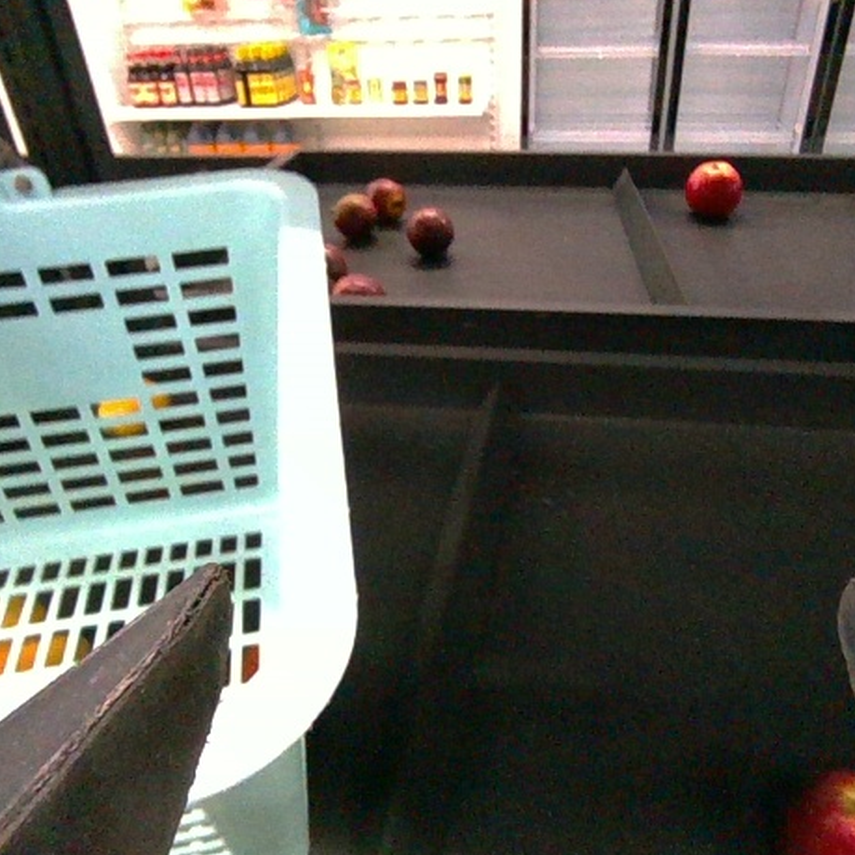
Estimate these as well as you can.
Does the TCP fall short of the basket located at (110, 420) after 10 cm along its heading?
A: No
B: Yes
B
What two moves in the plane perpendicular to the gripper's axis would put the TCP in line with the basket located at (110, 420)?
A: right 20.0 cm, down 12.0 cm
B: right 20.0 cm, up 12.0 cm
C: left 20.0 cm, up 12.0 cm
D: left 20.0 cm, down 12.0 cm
D
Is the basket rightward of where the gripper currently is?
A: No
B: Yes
A
